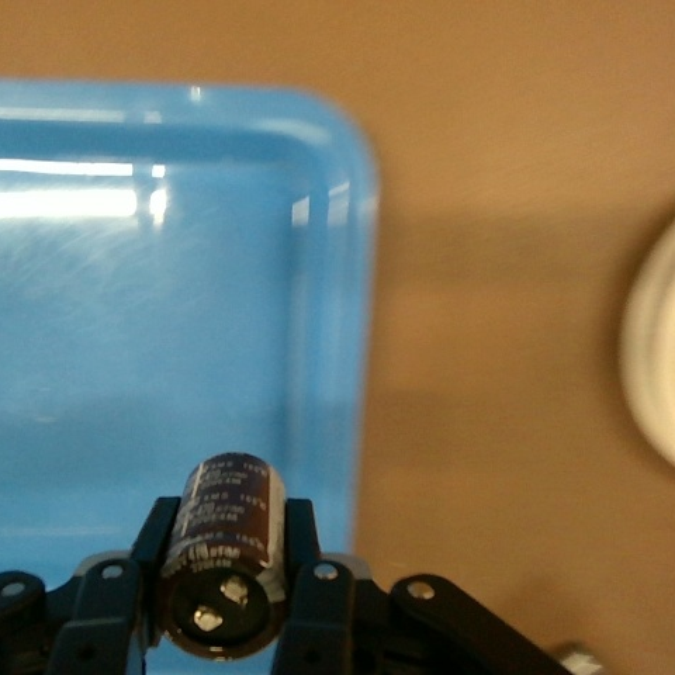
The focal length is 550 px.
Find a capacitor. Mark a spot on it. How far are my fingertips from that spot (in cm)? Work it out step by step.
Where the fingertips would meet: pixel (231, 549), depth: about 16.4 cm
Capacitor: pixel (222, 580), depth: about 11.7 cm
Forward = object depth - fingertip depth = 11.7 - 16.4 = -4.7 cm
Right of the fingertips: about 0.1 cm
Down from the fingertips: about -1.1 cm
Distance = sqrt(forward^2 + right^2 + down^2) = sqrt((-4.7)^2 + 0.1^2 + (-1.1)^2) = 4.8 cm
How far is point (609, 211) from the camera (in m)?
0.237
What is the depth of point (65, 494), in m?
0.262
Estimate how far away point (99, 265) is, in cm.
23.8
